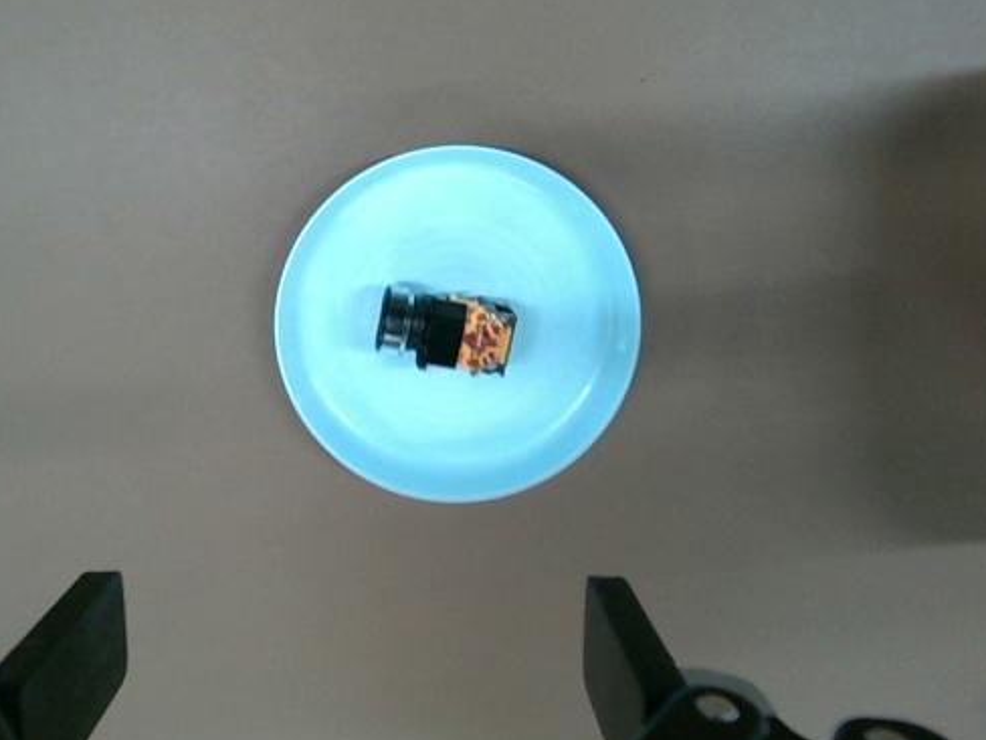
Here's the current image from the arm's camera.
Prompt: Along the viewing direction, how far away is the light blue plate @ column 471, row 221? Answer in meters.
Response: 0.398 meters.

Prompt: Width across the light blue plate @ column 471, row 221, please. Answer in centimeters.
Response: 18.7 centimeters.

